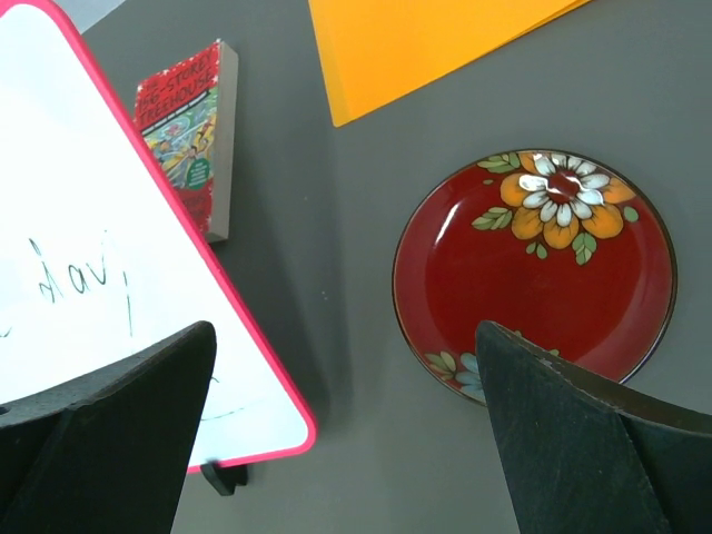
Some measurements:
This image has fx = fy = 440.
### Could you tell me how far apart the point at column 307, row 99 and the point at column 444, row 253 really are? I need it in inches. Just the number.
7.8

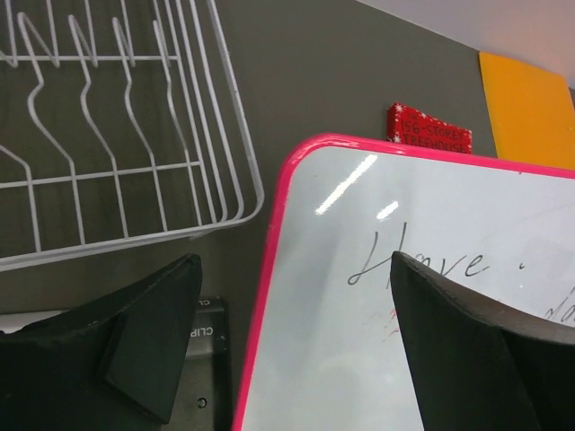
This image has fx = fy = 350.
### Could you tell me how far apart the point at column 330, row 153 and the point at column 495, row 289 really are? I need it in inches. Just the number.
7.6

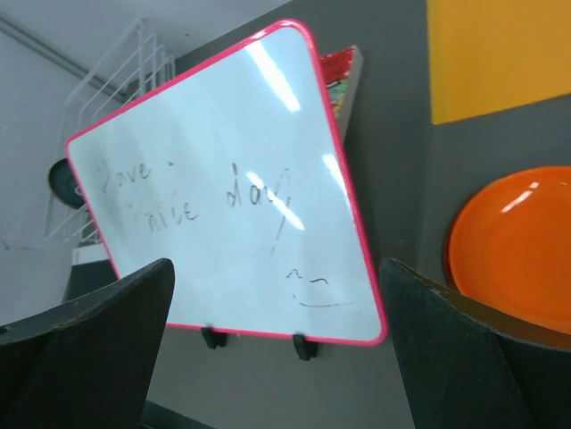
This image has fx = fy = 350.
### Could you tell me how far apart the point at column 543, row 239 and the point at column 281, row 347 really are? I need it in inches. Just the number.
11.4

